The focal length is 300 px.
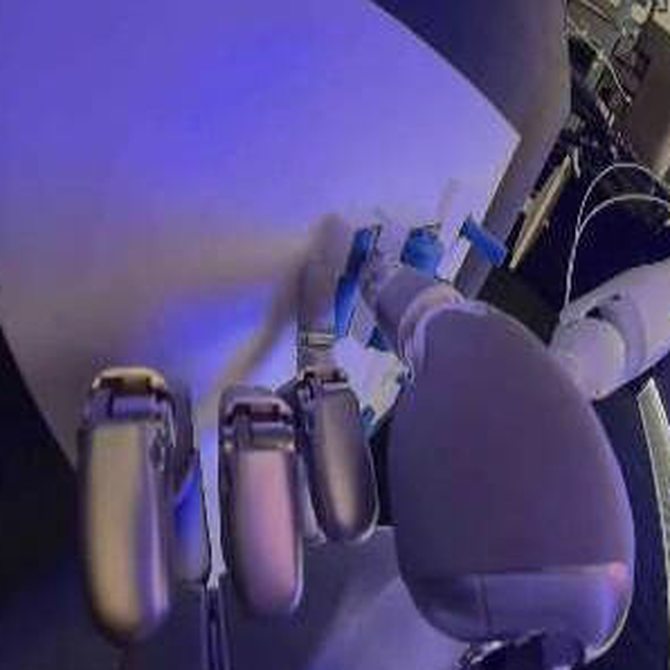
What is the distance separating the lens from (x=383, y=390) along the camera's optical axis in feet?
1.191

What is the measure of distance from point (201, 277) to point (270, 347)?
0.053m

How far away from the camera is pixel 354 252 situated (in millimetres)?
123

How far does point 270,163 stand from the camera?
0.091 meters

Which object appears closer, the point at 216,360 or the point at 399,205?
the point at 216,360

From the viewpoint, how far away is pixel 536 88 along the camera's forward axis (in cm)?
23.5

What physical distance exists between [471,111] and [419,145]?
5.9 cm

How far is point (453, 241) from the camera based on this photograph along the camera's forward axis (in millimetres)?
261

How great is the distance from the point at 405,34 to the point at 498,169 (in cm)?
22.3

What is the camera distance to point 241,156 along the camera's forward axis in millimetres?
82

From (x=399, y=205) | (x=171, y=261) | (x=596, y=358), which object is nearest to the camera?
(x=171, y=261)

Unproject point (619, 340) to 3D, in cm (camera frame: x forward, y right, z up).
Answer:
(26.9, 35.1, -0.1)

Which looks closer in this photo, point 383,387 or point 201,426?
point 201,426

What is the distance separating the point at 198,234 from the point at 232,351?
4.7cm

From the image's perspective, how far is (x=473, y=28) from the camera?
120 mm

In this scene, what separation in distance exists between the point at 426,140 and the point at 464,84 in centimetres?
4.1

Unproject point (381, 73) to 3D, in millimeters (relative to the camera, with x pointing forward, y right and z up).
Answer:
(101, 16, 82)

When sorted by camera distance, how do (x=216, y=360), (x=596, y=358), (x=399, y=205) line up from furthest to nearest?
(x=596, y=358)
(x=399, y=205)
(x=216, y=360)

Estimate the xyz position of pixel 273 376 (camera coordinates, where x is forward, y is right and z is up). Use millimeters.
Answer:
(155, -32, -17)

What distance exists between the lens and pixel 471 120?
0.171 metres

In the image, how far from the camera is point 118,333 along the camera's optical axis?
77mm

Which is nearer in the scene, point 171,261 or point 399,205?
point 171,261

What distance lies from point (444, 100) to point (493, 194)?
0.668 ft
